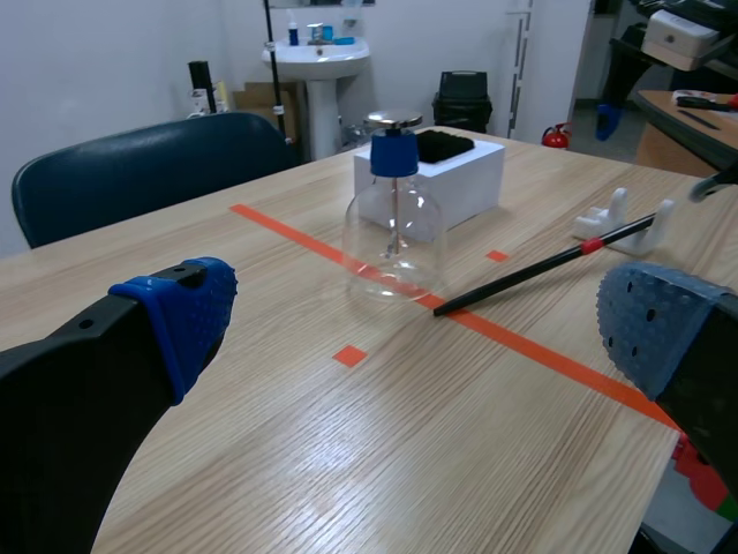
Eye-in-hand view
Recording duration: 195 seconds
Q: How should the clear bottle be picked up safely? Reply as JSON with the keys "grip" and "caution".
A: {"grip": "hold it gently around the body from both sides", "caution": "keep it upright and don't squeeze hard, as it may be fragile"}
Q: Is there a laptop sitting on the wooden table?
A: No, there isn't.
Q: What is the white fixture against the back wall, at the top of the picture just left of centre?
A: A pedestal sink
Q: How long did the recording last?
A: 195 seconds
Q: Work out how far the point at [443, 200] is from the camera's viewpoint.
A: I'd estimate 50 cm.
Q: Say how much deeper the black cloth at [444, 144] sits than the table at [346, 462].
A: Roughly 26 cm farther from the camera.
